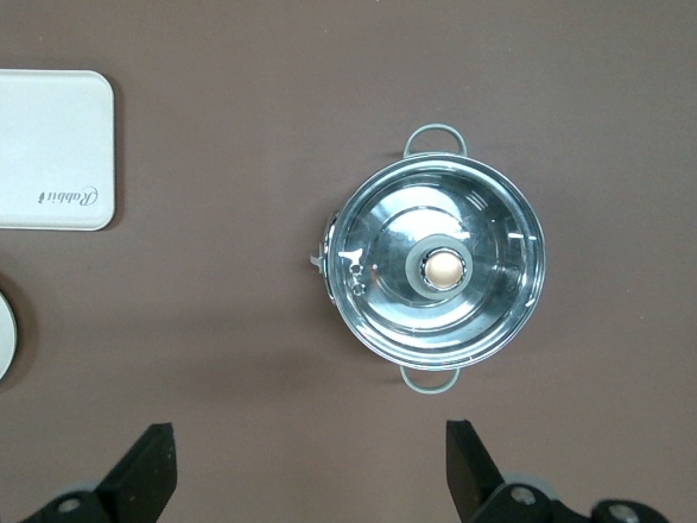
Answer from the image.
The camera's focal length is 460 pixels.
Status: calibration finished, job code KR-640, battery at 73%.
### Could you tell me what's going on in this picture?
A pot with a clear lid and two looped handles sits on a brown surface, with two white objects partly in view at the left and dark gripper fingers at the bottom.

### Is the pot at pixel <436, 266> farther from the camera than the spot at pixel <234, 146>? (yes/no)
no

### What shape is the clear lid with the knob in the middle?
Round, like a circle.

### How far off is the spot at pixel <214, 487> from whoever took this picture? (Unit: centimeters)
Its depth is about 67.6 cm.

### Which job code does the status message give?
The job code is KR-640.

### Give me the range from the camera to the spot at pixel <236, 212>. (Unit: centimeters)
Roughly 64.3 cm from the viewpoint.

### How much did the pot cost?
Can't tell from a photo.

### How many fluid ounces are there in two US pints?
Two US pints make 32 US fluid ounces.

